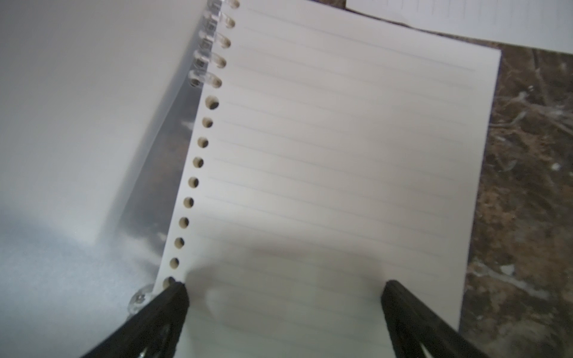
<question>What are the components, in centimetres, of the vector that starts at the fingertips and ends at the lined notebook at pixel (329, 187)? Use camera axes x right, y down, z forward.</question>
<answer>(2.2, -4.6, 0.7)</answer>
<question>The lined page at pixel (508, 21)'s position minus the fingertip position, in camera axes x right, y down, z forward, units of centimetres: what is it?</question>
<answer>(12.4, -13.2, 1.6)</answer>
